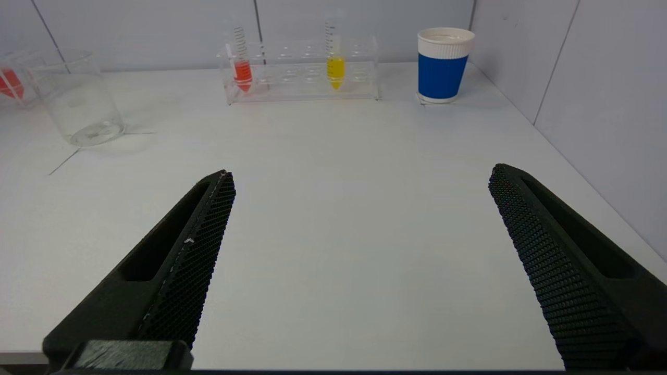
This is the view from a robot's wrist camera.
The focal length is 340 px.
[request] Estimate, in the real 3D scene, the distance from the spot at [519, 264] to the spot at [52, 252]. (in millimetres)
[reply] My estimate is 392 mm.
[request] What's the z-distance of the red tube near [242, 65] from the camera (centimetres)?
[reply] That's 50.6 cm.
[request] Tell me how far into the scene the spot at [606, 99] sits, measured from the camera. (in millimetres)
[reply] 322 mm.
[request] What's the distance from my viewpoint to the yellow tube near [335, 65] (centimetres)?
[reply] Estimated at 50.4 cm.
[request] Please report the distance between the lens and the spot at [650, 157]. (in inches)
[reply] About 10.9 in.
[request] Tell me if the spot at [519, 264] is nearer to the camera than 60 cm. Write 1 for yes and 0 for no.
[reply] 1
